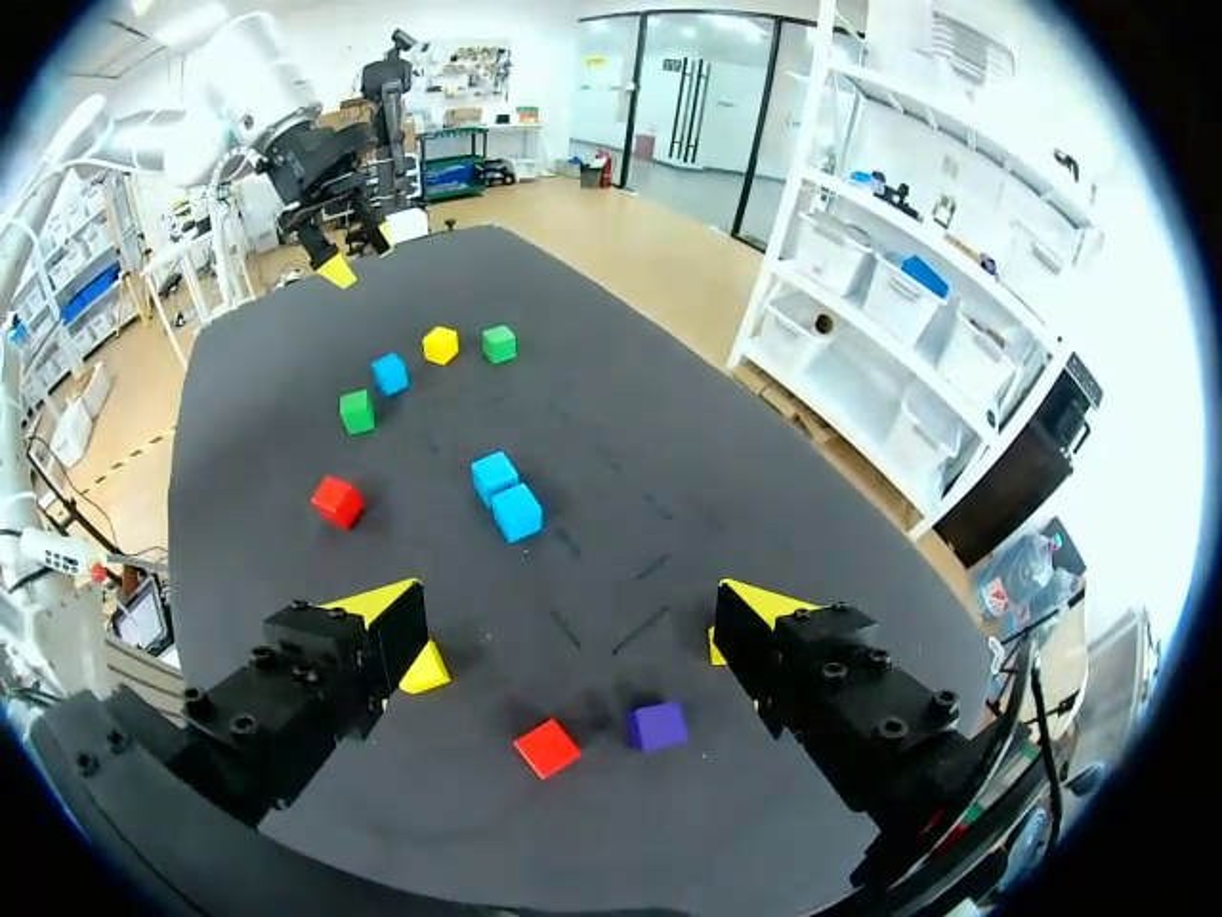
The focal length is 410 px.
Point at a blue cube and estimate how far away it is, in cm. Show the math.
Pixel: (516, 507)
Endpoints: (506, 490), (529, 536)
Size in the image = sqrt((529 - 506)^2 + (536 - 490)^2) = 51 px
True size: about 4.0 cm
Distance = focal length * true size / size in the image = 410 * 4.0 / 51 = 32.2 cm
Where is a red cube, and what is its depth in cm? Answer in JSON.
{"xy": [337, 497], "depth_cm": 28.5}
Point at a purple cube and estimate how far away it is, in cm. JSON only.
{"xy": [655, 726], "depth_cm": 20.1}
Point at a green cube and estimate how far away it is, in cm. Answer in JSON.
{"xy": [499, 339], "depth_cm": 44.3}
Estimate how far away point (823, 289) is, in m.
1.178
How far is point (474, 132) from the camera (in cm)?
268.6
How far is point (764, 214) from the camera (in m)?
2.690
